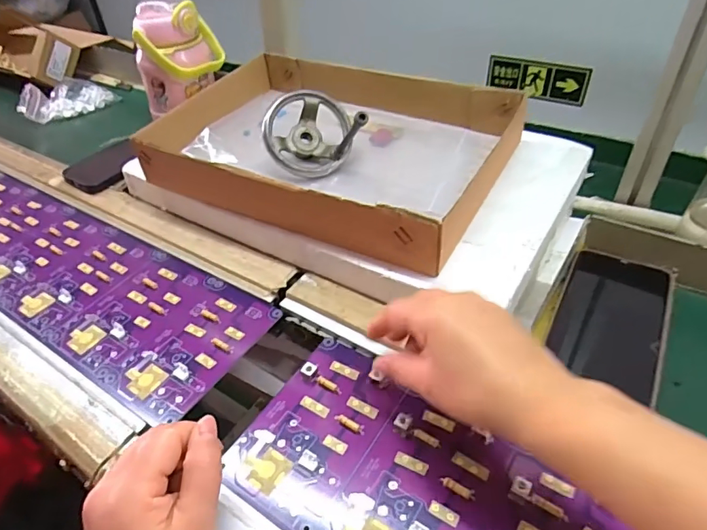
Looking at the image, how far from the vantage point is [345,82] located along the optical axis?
624 millimetres

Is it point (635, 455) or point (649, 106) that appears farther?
point (649, 106)

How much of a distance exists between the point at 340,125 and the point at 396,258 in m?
0.199

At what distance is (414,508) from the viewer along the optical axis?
0.318 metres

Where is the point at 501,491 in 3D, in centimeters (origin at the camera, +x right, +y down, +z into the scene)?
(9.4, 14.6, 32.6)

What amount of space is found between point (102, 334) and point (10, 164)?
386mm

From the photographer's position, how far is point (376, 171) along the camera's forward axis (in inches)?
20.95

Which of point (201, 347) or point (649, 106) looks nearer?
point (201, 347)

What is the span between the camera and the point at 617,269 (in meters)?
0.456

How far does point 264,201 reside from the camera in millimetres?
451

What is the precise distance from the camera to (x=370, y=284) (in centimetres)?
43.0

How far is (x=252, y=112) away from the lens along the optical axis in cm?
61.4

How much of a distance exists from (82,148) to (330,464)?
0.654 m

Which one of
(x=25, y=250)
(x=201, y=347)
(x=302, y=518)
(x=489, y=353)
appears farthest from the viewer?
(x=25, y=250)

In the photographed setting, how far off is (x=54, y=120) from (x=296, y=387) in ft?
2.156

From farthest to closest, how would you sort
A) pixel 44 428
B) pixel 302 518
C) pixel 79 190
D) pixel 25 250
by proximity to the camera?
pixel 79 190, pixel 25 250, pixel 44 428, pixel 302 518

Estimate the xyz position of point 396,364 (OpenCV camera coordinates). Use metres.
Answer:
(0.028, 0.066, 0.332)

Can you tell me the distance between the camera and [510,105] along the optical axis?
0.542 meters

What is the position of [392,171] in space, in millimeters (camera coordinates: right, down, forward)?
(40, -98, 528)

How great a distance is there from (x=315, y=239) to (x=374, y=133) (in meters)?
0.189

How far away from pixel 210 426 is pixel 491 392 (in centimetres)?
16.4

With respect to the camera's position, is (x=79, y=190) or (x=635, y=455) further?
(x=79, y=190)

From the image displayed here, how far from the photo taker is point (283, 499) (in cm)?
32.3
